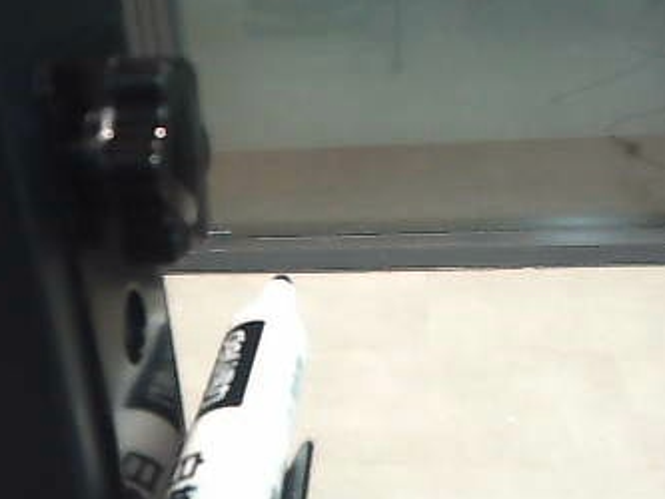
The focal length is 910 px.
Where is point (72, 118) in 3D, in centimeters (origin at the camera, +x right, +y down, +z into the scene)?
(-2.7, -1.3, 9.1)

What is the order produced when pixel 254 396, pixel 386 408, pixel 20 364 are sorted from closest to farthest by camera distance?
pixel 20 364 < pixel 254 396 < pixel 386 408

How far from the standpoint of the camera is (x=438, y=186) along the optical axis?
1821mm

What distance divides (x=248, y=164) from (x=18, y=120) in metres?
1.73

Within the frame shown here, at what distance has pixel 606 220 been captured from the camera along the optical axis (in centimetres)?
185.4

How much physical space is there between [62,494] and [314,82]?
65.33 inches

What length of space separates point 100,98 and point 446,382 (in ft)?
4.80

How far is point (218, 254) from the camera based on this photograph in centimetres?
182.6

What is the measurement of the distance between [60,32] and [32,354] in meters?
0.03

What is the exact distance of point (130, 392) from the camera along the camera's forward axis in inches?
4.31

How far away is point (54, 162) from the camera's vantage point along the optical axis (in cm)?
8.8

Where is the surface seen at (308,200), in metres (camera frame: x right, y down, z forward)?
(-0.049, -0.099, 1.833)

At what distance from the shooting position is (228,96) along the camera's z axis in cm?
173.5

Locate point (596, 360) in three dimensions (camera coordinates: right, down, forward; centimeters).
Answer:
(44.5, 18.7, 157.9)

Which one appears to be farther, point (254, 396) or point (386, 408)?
point (386, 408)

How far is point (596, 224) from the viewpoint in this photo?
1.85m

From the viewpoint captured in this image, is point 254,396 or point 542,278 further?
point 542,278

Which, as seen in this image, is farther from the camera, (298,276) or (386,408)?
(298,276)

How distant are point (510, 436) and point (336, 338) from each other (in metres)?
0.38

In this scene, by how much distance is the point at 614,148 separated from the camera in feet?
5.85

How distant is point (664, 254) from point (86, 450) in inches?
74.05

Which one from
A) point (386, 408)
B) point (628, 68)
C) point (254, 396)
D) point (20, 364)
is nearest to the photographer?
point (20, 364)

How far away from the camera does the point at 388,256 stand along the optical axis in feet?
6.04
